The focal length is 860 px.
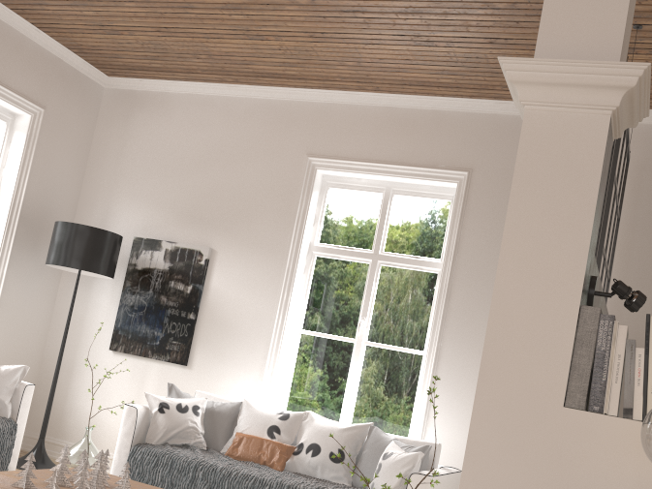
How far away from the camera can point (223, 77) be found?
6.55 meters

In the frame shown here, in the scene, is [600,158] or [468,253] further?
[468,253]

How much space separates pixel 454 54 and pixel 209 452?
2.85 m

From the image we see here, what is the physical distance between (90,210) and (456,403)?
10.9 feet

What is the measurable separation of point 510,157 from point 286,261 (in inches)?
68.2

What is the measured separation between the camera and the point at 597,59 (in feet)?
7.88

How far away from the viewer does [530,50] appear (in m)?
5.02

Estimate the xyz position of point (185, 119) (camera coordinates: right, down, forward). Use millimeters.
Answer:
(-1114, -988, 6816)

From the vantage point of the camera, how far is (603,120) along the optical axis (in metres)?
2.36

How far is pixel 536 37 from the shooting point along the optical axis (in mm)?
4835

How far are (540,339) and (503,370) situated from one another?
13 centimetres

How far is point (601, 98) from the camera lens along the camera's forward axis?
2353 mm

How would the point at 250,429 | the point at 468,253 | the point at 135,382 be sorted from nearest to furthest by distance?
the point at 250,429, the point at 468,253, the point at 135,382

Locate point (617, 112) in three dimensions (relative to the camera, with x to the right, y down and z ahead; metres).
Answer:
(0.79, -0.36, 2.38)

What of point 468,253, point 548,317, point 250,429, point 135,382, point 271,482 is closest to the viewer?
point 548,317

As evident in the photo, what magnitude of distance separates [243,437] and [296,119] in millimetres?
2486

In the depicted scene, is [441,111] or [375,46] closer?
[375,46]

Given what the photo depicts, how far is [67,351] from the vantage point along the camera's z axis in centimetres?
674

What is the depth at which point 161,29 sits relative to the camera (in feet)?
19.0

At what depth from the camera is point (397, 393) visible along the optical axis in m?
6.00

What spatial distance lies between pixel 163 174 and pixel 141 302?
103cm

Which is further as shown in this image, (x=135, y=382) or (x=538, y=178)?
(x=135, y=382)

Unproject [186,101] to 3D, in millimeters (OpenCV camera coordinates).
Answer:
(-1110, -1138, 6849)
